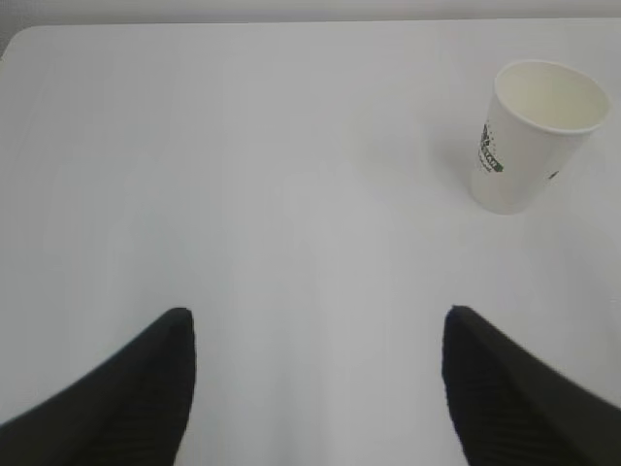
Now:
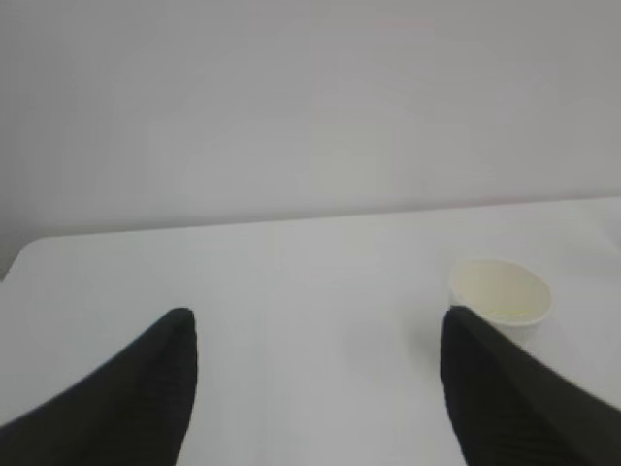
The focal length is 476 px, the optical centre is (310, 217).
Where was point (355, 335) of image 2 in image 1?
[377, 147]
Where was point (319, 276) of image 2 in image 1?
[342, 85]
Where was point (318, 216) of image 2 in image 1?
[344, 19]
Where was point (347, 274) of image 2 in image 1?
[373, 84]
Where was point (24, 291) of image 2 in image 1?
[21, 82]
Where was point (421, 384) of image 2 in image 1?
[443, 198]
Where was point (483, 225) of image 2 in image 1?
[532, 38]
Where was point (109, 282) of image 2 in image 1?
[111, 77]
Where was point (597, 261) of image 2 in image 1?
out of view
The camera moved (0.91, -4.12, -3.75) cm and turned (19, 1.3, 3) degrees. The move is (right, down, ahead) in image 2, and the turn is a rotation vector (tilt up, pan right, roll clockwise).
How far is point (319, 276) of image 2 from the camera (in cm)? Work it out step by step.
In image 1: (342, 85)
Lens distortion: small
Corrected for the turn = (342, 85) rotated by (-19, -1.3, -3) degrees = (328, 245)
Disparity in y = 245 - 276 = -31 px
Pixels from centre = 245 - 217 = 28 px
Depth = (focal length × move down - pixels from centre × move ahead) / disparity = (476 × (-4.12) - 28 × (-3.75)) / (-31) = (-1961.12 - (-105)) / (-31) = -1856.12 / (-31) = 59.9 cm
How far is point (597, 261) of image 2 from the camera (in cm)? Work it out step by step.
In image 1: out of view, so can't triangulate
Depth ≈ 63.7 cm
